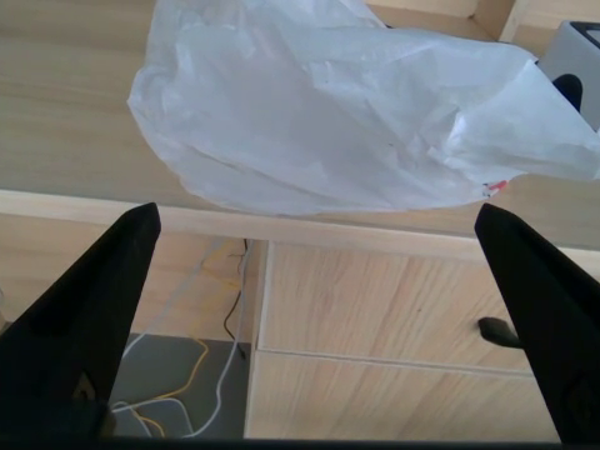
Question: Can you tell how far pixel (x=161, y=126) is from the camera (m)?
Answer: Its depth is about 0.189 metres.

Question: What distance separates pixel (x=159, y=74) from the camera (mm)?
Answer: 185 millimetres or so.

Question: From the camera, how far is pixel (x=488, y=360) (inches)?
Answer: About 14.4 inches.

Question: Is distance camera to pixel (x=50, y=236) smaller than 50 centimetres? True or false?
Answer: False

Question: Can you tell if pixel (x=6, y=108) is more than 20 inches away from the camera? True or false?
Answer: False

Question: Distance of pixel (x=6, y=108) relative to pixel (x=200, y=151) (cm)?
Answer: Around 22.0 centimetres.

